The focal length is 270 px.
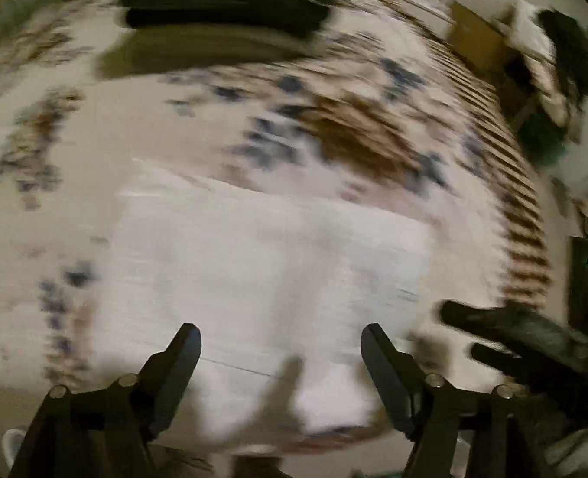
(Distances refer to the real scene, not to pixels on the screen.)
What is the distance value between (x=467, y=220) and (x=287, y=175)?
0.719ft

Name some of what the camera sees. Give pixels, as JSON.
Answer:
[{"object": "box", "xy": [477, 43]}, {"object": "patterned bedspread", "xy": [61, 143]}]

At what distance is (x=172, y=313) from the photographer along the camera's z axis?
187 mm

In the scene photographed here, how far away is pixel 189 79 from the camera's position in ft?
0.95

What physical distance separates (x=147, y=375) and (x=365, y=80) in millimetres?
410

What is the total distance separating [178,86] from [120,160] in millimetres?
133

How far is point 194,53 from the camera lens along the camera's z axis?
309mm

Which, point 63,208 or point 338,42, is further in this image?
point 338,42

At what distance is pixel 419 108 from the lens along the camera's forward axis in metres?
0.33

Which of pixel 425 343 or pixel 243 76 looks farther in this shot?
pixel 243 76

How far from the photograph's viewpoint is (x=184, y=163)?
241 mm

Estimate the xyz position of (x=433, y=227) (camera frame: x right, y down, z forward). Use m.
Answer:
(0.151, -0.014, 0.256)

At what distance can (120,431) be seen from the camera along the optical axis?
0.04 meters

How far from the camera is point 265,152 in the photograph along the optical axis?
26.1cm

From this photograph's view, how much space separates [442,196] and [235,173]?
234mm

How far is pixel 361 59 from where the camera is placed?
13.84 inches

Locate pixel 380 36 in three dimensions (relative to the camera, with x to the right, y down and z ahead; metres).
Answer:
(0.182, -0.416, 0.402)

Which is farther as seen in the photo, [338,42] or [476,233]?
[338,42]
